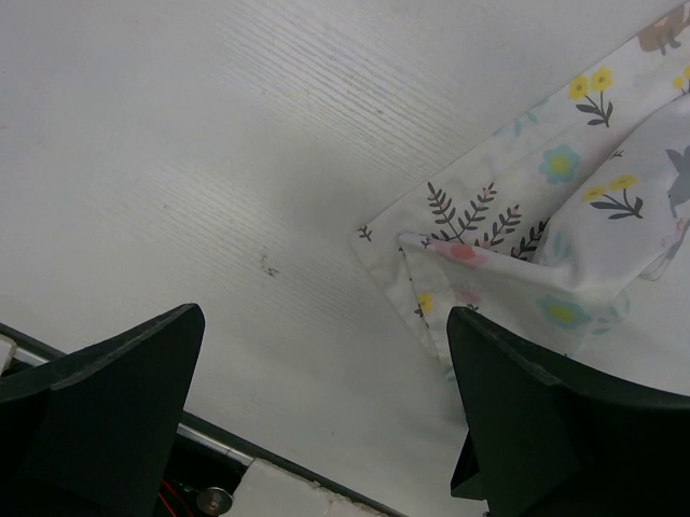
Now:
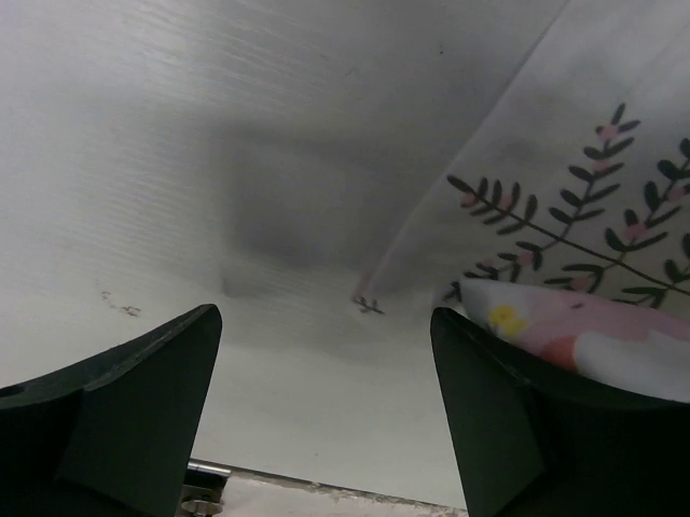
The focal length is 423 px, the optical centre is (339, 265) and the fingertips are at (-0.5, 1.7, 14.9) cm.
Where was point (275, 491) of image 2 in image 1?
[283, 485]
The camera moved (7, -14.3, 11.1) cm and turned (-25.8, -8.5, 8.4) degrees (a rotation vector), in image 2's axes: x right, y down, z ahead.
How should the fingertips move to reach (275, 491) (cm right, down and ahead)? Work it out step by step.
Match in image 1: (283, 485)
Lens distortion: small
With the camera's turn undone = (283, 485) rotated by (25.8, 8.5, -8.4) degrees = (365, 278)
Disparity in y = 278 − 491 = -213 px
Pixels from centre = 278 − 265 = 13 px
Depth = (focal length × move down − pixels from centre × move ahead) / disparity = (423 × (-14.3) − 13 × 11.1) / (-213) = (-6048.9 − 144.3) / (-213) = -6193.2 / (-213) = 29.1 cm
Right of the camera ≈ -4.5 cm
Down from the camera ≈ 15.8 cm
Offset = (right, down, depth) − fingertips = (-4.5, 15.8, 29.1) − (-0.5, 1.7, 14.9) = (-4.0, 14.1, 14.2) cm
Between the fingers? no
